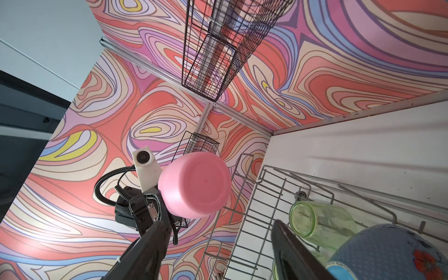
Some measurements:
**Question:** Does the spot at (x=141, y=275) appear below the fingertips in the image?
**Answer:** yes

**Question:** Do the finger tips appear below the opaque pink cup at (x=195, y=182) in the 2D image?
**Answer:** yes

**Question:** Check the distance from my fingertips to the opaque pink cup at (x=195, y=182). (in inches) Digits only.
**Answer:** 2.4

